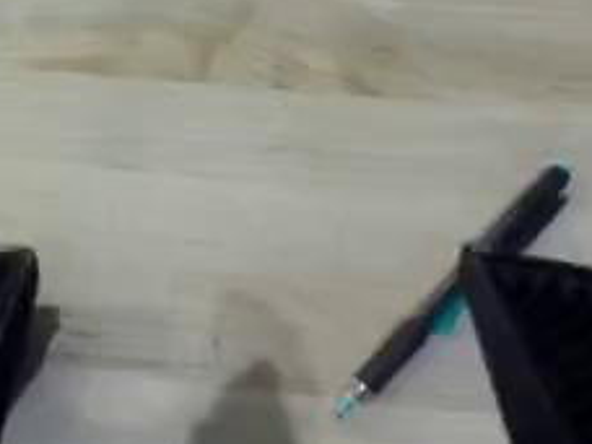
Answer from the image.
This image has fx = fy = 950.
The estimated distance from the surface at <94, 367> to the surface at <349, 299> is four inches.
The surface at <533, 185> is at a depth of sixteen inches.
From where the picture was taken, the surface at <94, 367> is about sixteen inches away.
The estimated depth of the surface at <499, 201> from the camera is seventeen inches.
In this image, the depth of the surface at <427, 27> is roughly eighteen inches.
